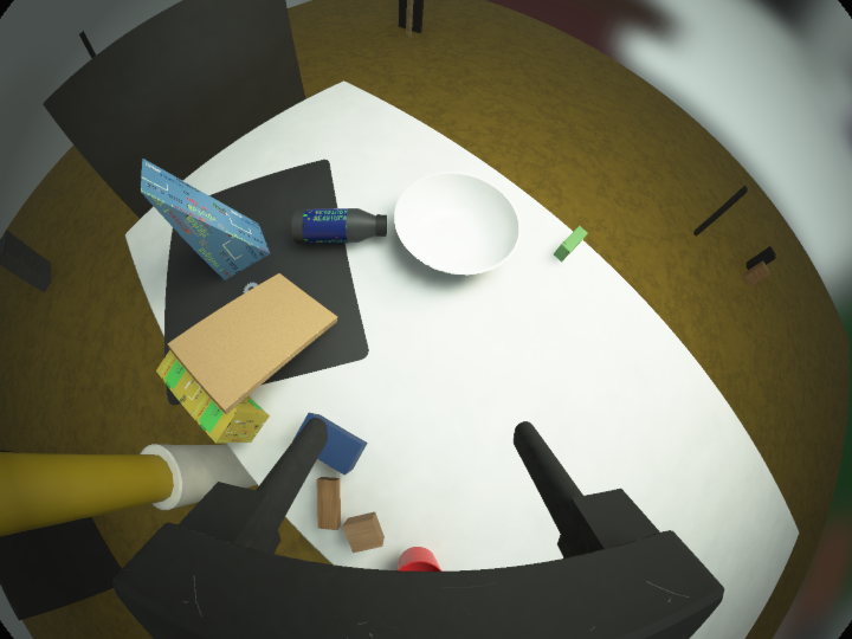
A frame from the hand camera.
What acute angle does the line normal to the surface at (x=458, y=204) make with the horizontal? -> 50°
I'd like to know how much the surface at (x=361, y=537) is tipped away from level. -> 0°
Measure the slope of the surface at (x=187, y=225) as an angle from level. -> 90°
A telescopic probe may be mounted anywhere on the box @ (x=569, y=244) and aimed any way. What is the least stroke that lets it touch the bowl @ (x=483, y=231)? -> 7.0 centimetres
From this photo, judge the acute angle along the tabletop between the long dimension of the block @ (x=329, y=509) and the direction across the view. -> 90°
